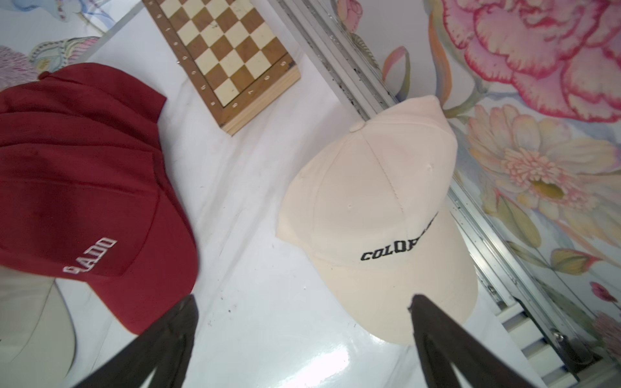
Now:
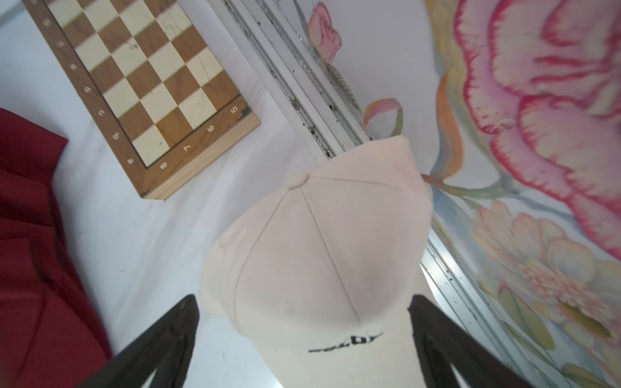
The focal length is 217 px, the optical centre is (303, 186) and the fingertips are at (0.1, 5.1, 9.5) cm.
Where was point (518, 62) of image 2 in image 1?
out of view
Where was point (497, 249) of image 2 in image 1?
[486, 155]
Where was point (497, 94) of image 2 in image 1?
[461, 15]
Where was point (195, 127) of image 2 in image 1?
[256, 77]
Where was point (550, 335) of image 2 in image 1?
[535, 226]
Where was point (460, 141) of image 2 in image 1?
[447, 63]
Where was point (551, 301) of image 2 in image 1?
[526, 186]
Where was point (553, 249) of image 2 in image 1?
[515, 130]
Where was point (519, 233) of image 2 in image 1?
[495, 128]
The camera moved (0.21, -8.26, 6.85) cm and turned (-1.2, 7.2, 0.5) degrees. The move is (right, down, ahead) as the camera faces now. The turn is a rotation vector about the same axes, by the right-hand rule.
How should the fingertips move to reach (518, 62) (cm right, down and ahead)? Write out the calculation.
Same point in image 1: out of view, so can't triangulate
Depth by eye ≈ 9.3 cm
Right of the camera ≈ 9.2 cm
Down from the camera ≈ -4.9 cm
Offset = (right, down, depth) − fingertips = (9.2, -4.9, 9.3) − (0.1, 5.1, 9.5) = (9.1, -10.0, -0.2) cm
Is that point where the fingertips would close? no
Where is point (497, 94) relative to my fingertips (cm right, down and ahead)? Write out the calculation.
Same point in image 1: (461, 15)
Lens distortion: small
With the camera's turn undone = (461, 15) rotated by (1.2, -7.2, -0.5) degrees = (423, 20)
Parallax in x = 423 − 497 = -74 px
Pixels from centre = 423 − 303 = 120 px
Depth = (focal length × move right − pixels from centre × move ahead) ÷ parallax = (217 × 0.21 − 120 × 6.85) ÷ (-74) = (45.57 − 822) ÷ (-74) = -776.43 ÷ (-74) = 10.5 cm
Right of the camera ≈ 9.5 cm
Down from the camera ≈ -4.1 cm
Offset = (right, down, depth) − fingertips = (9.5, -4.1, 10.5) − (0.1, 5.1, 9.5) = (9.4, -9.2, 1.0) cm
Is that point where the fingertips would close? no
